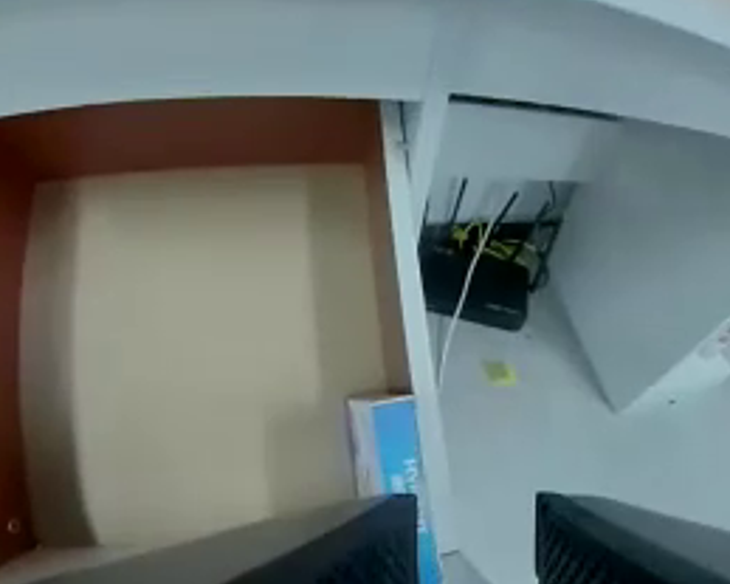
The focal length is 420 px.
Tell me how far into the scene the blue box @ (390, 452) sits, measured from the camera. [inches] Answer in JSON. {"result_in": 8}
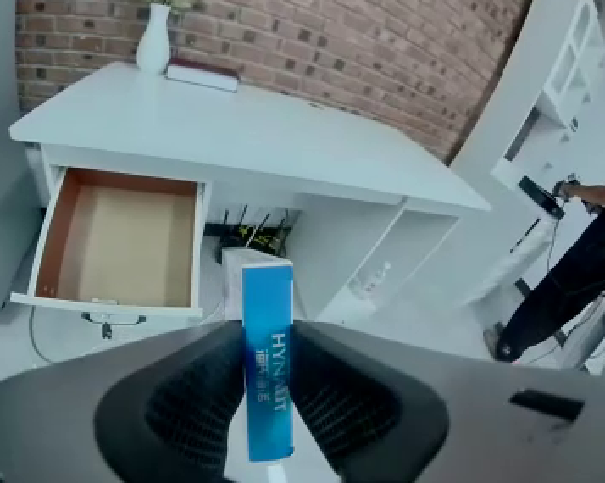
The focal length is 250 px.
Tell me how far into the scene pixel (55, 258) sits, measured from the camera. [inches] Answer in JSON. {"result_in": 16}
